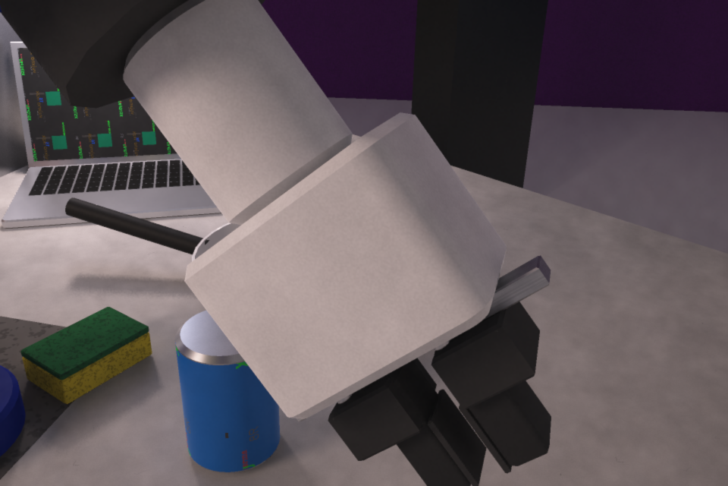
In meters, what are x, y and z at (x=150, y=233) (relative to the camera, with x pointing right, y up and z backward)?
(-0.243, 0.011, -0.800)

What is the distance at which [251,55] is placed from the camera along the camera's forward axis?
0.599ft

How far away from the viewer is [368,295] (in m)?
0.179

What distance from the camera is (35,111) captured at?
1.061 meters

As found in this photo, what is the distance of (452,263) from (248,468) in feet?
1.373

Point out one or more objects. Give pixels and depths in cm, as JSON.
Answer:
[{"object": "sponge", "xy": [86, 354], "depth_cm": 61.9}]

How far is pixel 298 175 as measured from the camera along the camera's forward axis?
0.184m

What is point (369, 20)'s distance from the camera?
3682 mm

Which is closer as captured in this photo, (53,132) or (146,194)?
(146,194)

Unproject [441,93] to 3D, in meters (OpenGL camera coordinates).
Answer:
(0.223, 0.427, -2.013)

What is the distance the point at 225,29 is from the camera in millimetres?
181

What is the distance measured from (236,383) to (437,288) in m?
0.357

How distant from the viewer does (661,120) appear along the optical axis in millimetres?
3632

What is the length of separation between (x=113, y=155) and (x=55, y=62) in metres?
0.982

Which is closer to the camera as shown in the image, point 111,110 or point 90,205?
point 90,205

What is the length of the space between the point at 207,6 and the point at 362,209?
0.066m

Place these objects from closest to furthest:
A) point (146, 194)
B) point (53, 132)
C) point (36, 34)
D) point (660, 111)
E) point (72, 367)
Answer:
1. point (36, 34)
2. point (72, 367)
3. point (146, 194)
4. point (53, 132)
5. point (660, 111)

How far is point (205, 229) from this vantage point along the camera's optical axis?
0.925 m
